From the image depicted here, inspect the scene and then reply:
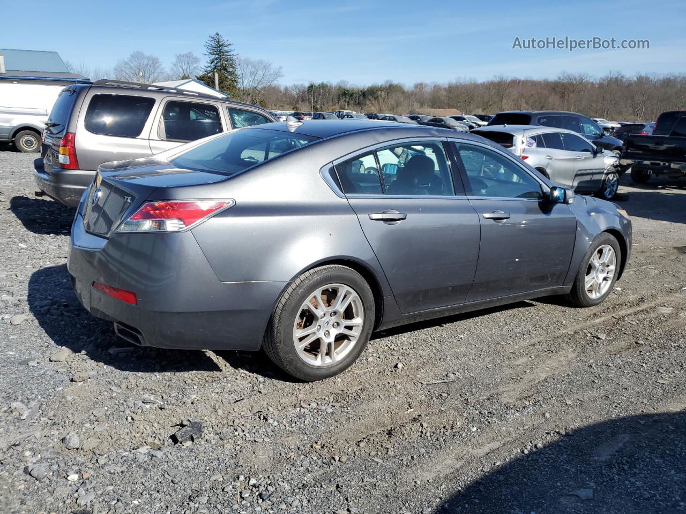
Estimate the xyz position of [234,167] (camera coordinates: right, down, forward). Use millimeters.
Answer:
(-714, -591, 3965)

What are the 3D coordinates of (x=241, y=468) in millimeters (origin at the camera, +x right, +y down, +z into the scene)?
(-500, 1043, 2965)

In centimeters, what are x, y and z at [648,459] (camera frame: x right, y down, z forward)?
(161, 107, 317)

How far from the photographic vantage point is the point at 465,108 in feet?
233

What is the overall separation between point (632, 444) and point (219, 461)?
7.33ft

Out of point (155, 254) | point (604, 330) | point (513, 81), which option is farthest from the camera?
point (513, 81)

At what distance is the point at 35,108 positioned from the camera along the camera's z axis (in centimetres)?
1767

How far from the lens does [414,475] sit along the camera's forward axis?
2975 mm

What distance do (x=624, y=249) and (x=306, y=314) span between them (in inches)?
146

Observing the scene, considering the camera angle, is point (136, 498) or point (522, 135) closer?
point (136, 498)

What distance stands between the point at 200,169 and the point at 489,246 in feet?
7.20

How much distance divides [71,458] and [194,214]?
1.39m

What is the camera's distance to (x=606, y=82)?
6894 centimetres

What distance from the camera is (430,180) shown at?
4465mm

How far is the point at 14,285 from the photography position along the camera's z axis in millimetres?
5367

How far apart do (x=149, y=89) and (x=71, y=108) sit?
3.39 feet

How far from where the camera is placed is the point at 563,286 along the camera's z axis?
17.6ft

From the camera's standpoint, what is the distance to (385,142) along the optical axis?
168 inches

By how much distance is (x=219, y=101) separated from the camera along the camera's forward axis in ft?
27.8

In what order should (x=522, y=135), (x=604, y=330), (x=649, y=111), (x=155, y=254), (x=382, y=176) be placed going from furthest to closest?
(x=649, y=111), (x=522, y=135), (x=604, y=330), (x=382, y=176), (x=155, y=254)

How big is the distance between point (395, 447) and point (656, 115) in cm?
6702

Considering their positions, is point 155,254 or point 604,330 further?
point 604,330

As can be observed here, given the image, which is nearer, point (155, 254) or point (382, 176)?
point (155, 254)
